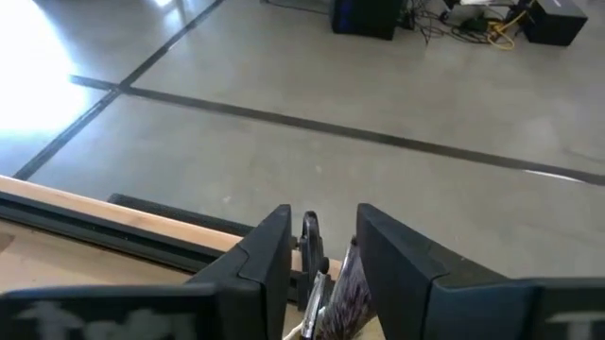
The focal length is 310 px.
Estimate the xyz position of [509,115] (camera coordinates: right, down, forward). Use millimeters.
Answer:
(1179, -288, 1723)

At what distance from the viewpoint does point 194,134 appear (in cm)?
154.0

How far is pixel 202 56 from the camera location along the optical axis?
2006 millimetres

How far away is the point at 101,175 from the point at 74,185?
11.1cm

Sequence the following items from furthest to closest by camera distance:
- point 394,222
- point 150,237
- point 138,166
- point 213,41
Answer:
1. point 213,41
2. point 138,166
3. point 150,237
4. point 394,222

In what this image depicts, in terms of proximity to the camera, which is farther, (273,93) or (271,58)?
(271,58)

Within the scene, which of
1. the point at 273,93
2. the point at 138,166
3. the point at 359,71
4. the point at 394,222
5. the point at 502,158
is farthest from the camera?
the point at 359,71

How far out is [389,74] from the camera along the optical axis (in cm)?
194.0

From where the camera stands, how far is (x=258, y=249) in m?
0.071

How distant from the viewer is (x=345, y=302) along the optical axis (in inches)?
4.41

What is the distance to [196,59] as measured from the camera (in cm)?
197.9

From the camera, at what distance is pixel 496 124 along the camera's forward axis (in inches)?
65.85

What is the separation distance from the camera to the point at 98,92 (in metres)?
1.734

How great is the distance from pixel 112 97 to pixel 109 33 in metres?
0.792

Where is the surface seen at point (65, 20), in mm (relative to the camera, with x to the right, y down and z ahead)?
(-1754, -1093, 2270)

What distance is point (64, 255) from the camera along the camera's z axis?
25.0 centimetres

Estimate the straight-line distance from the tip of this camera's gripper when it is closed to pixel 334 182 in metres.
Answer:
1.278

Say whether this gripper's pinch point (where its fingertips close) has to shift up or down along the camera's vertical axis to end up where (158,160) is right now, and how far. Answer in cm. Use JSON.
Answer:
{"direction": "up", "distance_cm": 4.9}

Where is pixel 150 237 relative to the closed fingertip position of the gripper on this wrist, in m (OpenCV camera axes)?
(-0.131, 0.038, 0.136)

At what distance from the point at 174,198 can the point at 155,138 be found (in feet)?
1.320

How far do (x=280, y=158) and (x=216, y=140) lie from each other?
13.41 inches

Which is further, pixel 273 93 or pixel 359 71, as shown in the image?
pixel 359 71

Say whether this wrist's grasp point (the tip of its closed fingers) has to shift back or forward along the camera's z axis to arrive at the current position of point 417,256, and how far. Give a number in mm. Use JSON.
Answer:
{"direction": "back", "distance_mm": 41}

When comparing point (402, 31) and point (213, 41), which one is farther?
point (402, 31)

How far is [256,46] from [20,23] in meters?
1.755

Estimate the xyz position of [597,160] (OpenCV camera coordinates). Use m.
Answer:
(1.481, -0.032, 1.516)

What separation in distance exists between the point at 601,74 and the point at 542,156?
1.079 meters
